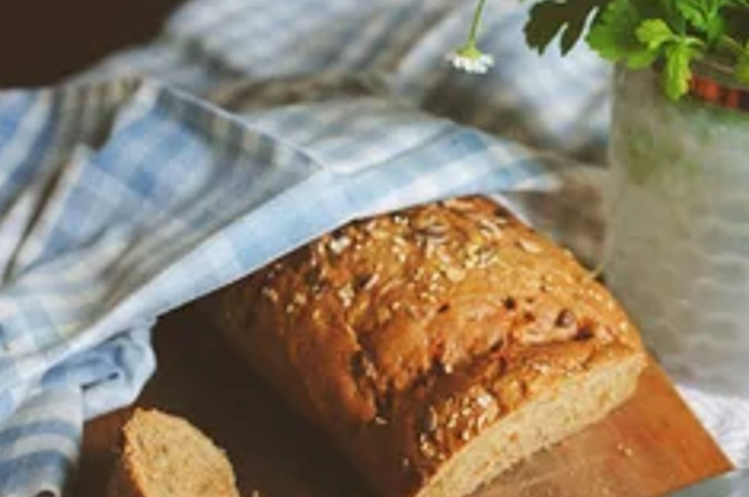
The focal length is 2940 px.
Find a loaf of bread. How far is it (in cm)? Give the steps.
Position in the image: (438, 345)
Edge pixels: (218, 320), (642, 364)
Size in the image = √((642 − 218)² + (364 − 320)²) = 426 px
Real size ≈ 15.5 cm
Depth = focal length × real size / size in the image = 2940 × 15.5 / 426 = 107.0 cm
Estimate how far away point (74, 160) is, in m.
1.17
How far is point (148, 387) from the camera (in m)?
1.11
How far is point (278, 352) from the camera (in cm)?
108.7
